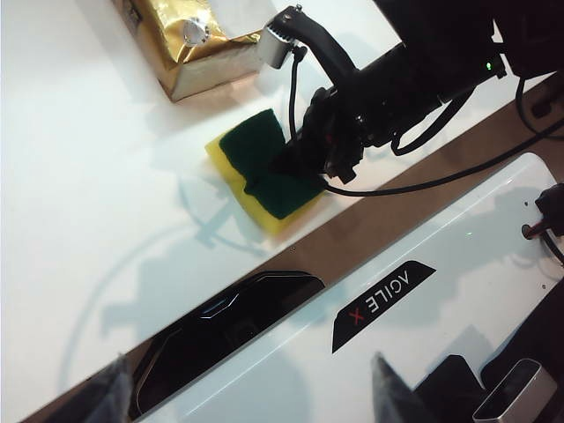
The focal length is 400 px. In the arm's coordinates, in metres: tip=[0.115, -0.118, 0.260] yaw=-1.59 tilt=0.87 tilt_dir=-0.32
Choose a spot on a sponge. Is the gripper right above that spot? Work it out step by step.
Sponge: pixel (275, 198)
Spot straight below the gripper: (172, 348)
Error right in the picture ~ 0.070 m
Error up in the picture ~ 0.124 m
Picture right, in the arm's axes = (cos(yaw), sin(yaw)) = (cos(-1.59), sin(-1.59)) = (-0.019, -1.000)
Picture up, in the arm's axes = (-sin(yaw), cos(yaw)) = (1.000, -0.019)
Move = error right * picture right + error up * picture up = 0.070 * (-0.019, -1.000) + 0.124 * (1.000, -0.019) = (0.123, -0.072) m
Goal = tip + move = (0.115, -0.118) + (0.123, -0.072) = (0.238, -0.190) m
Distance to move = sqrt(0.123**2 + (-0.072)**2) = 0.143 m
Lined up (within 0.02 m)? 0.143 >= 0.02, so no
